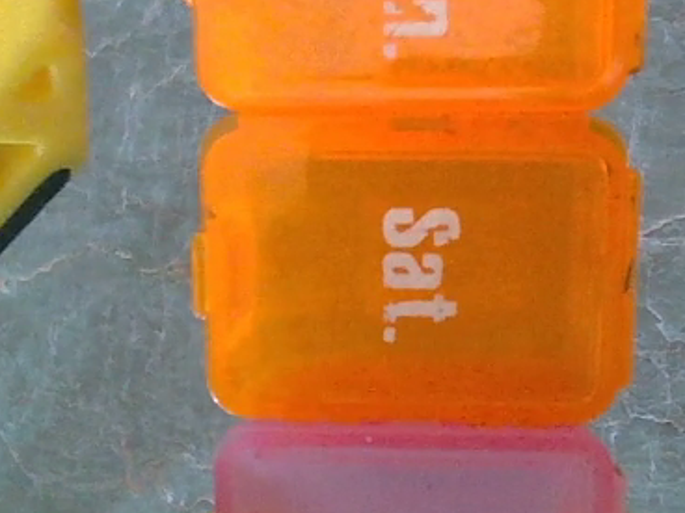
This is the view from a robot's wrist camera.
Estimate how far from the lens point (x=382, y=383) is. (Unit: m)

0.068 meters

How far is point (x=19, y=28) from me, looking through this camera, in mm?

78 millimeters

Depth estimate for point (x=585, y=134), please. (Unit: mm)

63 millimeters

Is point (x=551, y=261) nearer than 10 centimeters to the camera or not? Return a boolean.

true

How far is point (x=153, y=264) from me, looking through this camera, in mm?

359 millimeters

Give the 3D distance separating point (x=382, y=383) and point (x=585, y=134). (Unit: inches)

1.2 inches

